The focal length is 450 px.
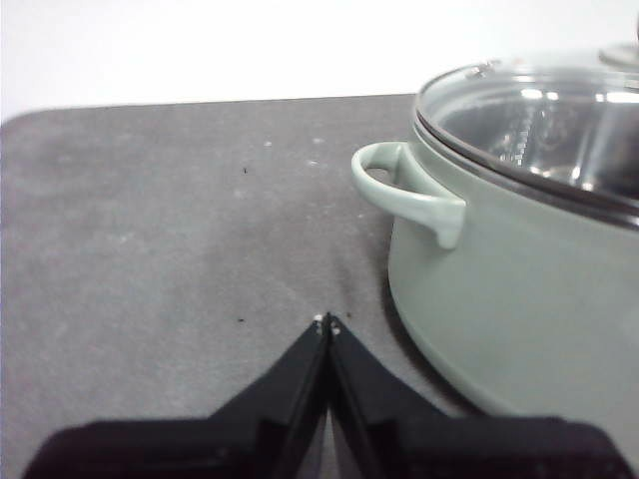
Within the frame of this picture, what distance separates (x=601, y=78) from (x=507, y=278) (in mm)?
222

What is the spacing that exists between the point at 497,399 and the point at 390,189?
0.356ft

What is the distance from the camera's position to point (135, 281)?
1.091 ft

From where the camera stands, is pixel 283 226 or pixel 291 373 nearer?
pixel 291 373

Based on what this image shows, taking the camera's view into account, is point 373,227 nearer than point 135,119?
Yes

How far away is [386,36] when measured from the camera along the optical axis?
0.71 m

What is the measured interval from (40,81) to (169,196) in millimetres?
381

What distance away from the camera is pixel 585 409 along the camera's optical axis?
0.18 meters

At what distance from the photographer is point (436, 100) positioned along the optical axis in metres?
0.27

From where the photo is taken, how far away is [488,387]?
0.21m

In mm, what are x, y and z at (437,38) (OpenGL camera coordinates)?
(176, 322, -726)

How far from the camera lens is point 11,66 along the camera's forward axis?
0.64m

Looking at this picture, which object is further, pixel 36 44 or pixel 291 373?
pixel 36 44

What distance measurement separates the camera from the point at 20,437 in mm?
228

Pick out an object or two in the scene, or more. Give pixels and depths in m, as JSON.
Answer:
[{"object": "pot", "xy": [518, 290], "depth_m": 0.183}, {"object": "lid", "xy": [539, 109], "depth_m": 0.322}]

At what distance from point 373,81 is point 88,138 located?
1.429 ft

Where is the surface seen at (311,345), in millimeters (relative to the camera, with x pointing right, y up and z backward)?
(-4, -25, -108)

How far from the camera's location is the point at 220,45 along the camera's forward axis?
2.208ft
